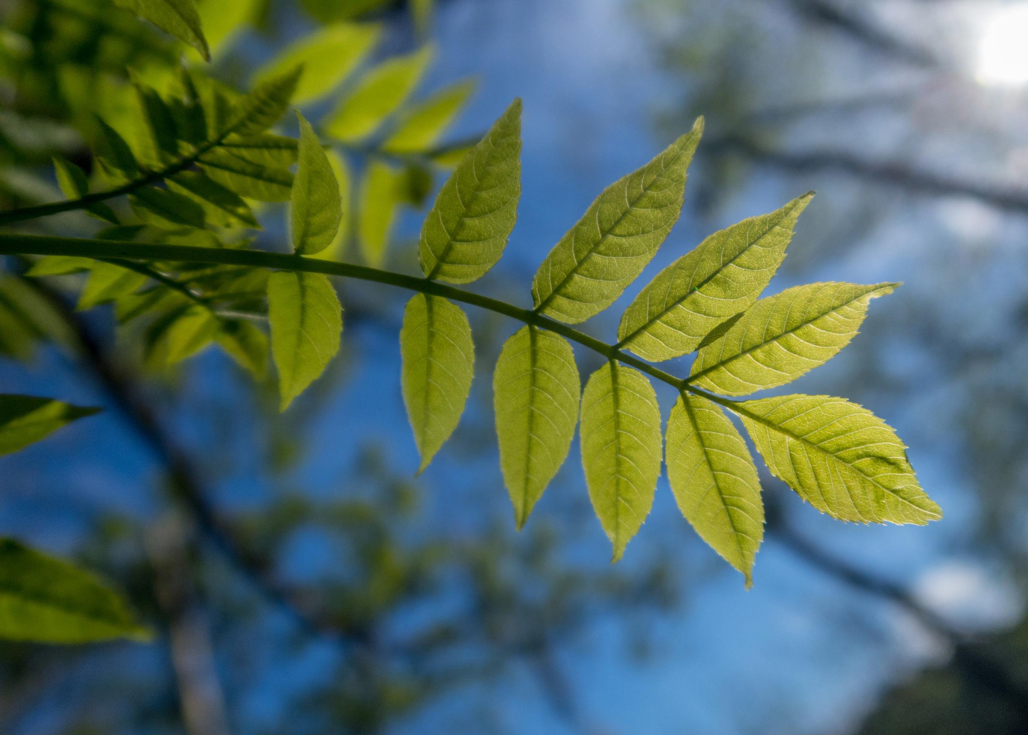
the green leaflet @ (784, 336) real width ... 2.2 cm
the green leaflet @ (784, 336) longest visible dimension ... 6.2 cm
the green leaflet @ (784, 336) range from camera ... 19.3 cm
